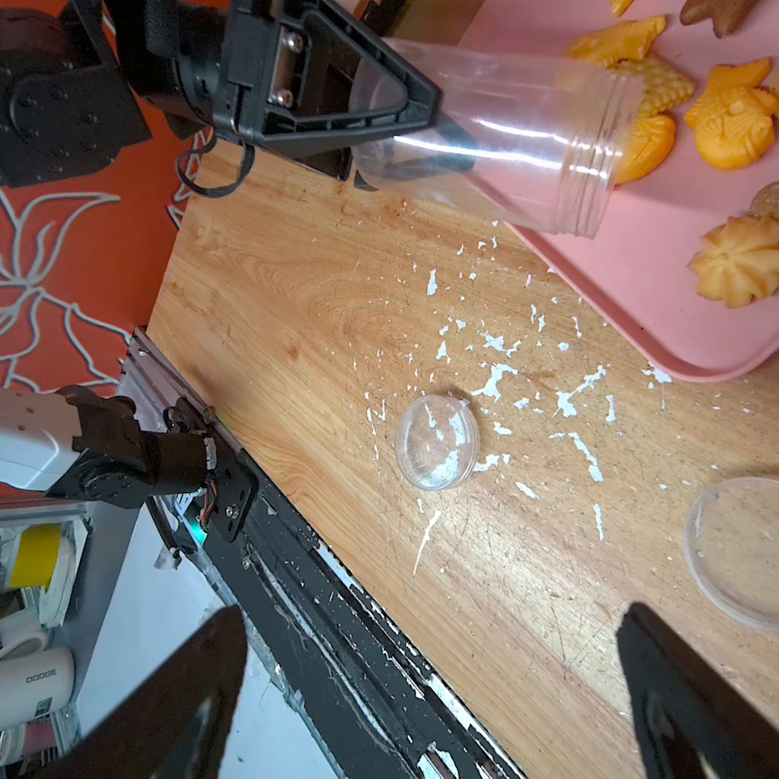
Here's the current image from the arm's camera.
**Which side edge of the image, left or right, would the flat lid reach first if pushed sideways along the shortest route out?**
Right

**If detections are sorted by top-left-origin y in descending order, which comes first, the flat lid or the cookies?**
The flat lid

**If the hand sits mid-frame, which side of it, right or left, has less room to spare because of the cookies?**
Right

